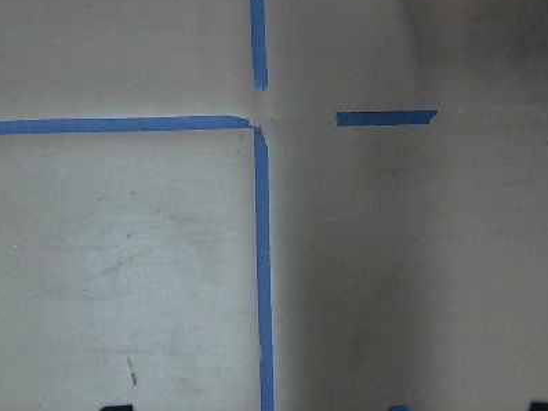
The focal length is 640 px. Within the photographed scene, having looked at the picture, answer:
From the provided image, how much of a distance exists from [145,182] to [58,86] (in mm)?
95

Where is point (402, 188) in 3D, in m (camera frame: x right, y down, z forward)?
(0.096, -0.013, 0.476)

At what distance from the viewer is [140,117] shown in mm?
472

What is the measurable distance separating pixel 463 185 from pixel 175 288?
0.752 feet

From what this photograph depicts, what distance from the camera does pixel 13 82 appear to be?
0.470m

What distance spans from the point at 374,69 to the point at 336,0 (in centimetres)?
5.7

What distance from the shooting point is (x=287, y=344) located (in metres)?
0.494

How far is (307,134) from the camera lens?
1.547 ft

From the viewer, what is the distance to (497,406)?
0.498 meters

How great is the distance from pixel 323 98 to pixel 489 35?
12.9cm

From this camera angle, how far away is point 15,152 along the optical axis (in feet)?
1.564

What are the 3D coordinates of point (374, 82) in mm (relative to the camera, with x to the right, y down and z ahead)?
(74, -91, 466)

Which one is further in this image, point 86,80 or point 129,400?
point 129,400

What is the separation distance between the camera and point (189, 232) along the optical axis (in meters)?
0.483

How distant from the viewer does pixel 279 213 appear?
18.90 inches

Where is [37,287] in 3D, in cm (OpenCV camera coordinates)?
(-17.9, 6.2, 49.1)

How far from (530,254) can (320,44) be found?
0.730ft

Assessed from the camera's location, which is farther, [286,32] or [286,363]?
[286,363]

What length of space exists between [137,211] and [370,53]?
0.685 feet

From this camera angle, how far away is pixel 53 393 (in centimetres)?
50.2
